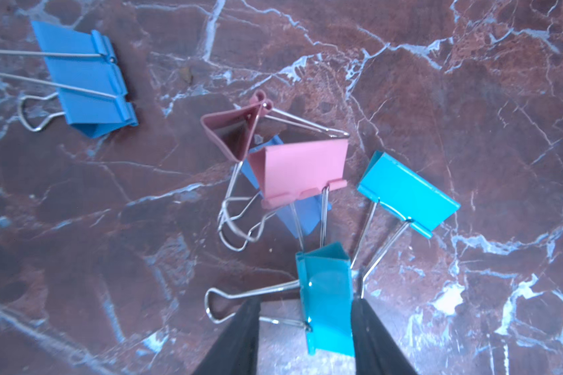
The estimated width of the pink clip at (293, 169) is 27 millimeters.
Relative to the camera, the pink clip at (293, 169) sits at a depth of 101 millimeters.
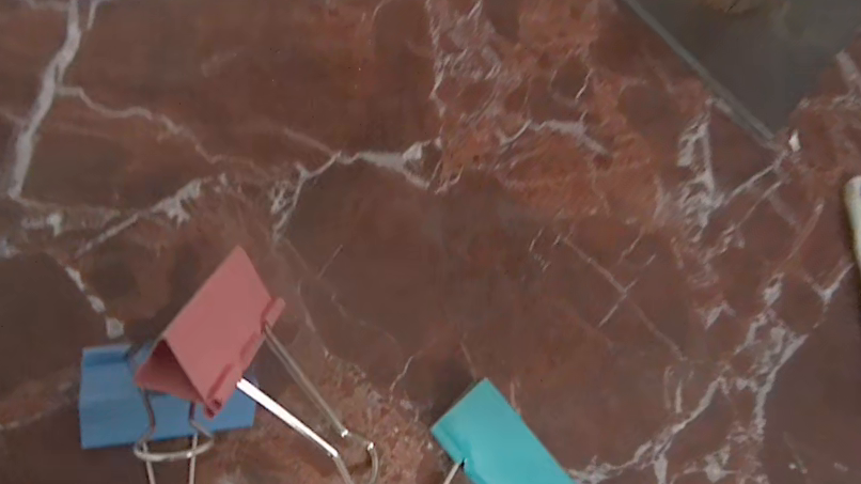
Relative to the camera, the pink clip at (209, 342) sits at a depth of 208 millimeters.
